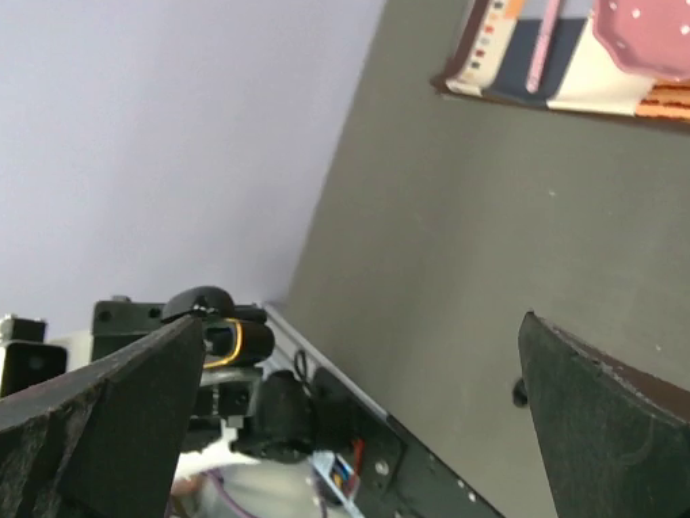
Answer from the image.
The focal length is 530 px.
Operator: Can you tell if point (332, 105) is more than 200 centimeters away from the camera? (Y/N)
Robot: N
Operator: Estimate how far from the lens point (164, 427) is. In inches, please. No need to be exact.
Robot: around 5 inches
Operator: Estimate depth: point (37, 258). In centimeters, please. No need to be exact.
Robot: around 71 centimeters
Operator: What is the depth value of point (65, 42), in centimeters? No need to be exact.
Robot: around 65 centimeters
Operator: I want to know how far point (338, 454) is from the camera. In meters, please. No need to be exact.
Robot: around 0.64 meters
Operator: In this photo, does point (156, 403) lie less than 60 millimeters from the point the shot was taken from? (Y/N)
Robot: N
